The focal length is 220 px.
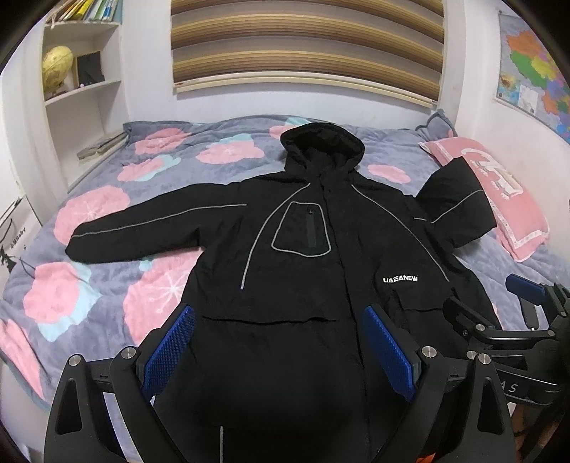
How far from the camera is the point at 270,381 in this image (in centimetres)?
20.8

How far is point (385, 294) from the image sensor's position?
0.305 m

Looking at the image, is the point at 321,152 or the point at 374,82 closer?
the point at 321,152

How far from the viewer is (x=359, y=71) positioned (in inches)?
29.36

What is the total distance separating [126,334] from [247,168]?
21.25 inches

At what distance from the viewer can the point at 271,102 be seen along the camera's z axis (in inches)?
35.07

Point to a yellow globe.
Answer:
[57, 68]

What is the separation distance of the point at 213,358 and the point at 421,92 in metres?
1.353

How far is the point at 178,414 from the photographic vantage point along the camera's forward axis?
16.8 centimetres

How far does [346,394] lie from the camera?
201 millimetres

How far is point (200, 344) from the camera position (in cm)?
23.6

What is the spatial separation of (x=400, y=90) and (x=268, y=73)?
2.155 ft

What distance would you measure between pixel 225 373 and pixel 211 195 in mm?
376

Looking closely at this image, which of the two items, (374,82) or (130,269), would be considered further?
(374,82)

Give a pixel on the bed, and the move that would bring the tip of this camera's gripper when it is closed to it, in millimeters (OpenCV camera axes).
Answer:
[107, 271], offset (-341, 21, 203)

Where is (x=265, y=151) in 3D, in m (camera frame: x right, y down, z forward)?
(-0.053, -0.318, 0.720)

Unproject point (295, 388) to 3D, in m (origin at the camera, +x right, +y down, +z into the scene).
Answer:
(0.016, 0.159, 0.203)

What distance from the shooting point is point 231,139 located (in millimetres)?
795
